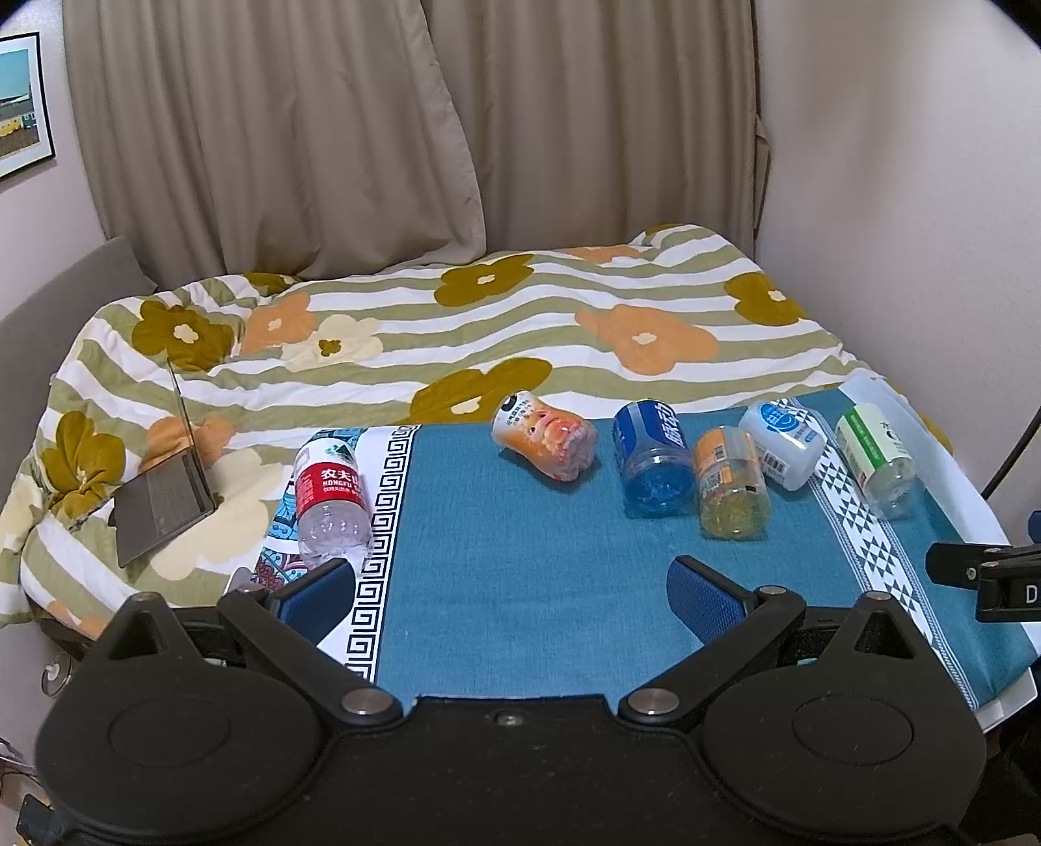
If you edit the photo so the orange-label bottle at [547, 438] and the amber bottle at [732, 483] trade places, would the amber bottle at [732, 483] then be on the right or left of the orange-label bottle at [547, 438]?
left
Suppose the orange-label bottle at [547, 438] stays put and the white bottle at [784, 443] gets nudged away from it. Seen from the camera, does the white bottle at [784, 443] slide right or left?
right
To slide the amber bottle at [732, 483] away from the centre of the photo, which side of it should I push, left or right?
left
